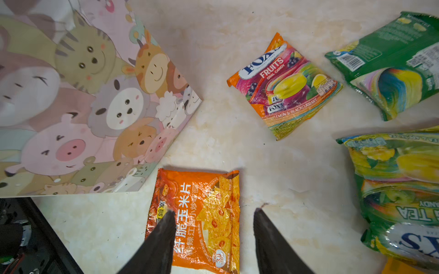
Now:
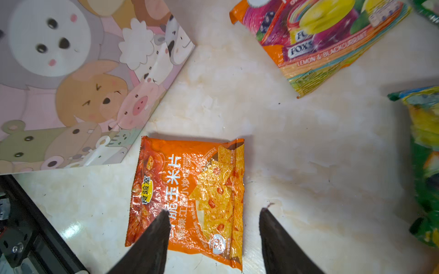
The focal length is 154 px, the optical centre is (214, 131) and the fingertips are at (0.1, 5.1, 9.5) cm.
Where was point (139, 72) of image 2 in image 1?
[164, 122]
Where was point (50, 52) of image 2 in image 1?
[122, 116]
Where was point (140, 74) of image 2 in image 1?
[165, 123]
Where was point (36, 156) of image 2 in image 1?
[90, 181]
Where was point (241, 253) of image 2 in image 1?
[239, 267]
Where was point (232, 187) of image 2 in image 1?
[230, 209]
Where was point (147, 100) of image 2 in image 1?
[166, 140]
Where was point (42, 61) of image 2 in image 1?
[117, 121]
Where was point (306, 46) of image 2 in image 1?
[279, 106]
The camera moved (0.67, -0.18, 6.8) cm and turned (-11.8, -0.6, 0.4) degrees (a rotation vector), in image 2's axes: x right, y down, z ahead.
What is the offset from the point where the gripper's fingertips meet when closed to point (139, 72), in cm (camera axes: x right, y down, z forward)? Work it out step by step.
Match in image 1: (164, 122)
Lens distortion: small
With the camera's turn undone = (164, 122) rotated by (11.8, 0.6, -0.4) degrees = (164, 90)
Disparity in x = 164 − 139 = 25 px
Pixels from centre = 164 − 214 = -50 px
Depth = (focal length × move right − pixels from centre × move ahead) ÷ disparity = (154 × 0.67 − (-50) × 6.8) ÷ 25 = (103.18 − (-340)) ÷ 25 = 443.18 ÷ 25 = 17.7 cm
Right of the camera ≈ -8.6 cm
Down from the camera ≈ -6.4 cm
Offset = (right, down, depth) − fingertips = (-8.6, -6.4, 17.7) − (0.1, 5.1, 9.5) = (-8.7, -11.5, 8.2) cm
Between the fingers? no
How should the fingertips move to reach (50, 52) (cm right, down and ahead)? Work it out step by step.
Match in image 1: (122, 116)
Lens distortion: small
With the camera's turn undone = (122, 116) rotated by (11.8, 0.6, -0.4) degrees = (120, 84)
Disparity in x = 120 − 50 = 70 px
Pixels from centre = 120 − 214 = -94 px
Depth = (focal length × move right − pixels from centre × move ahead) ÷ disparity = (154 × 0.67 − (-94) × 6.8) ÷ 70 = (103.18 − (-639.2)) ÷ 70 = 742.38 ÷ 70 = 10.6 cm
Right of the camera ≈ -11.3 cm
Down from the camera ≈ -5.1 cm
Offset = (right, down, depth) − fingertips = (-11.3, -5.1, 10.6) − (0.1, 5.1, 9.5) = (-11.4, -10.2, 1.1) cm
Between the fingers? no
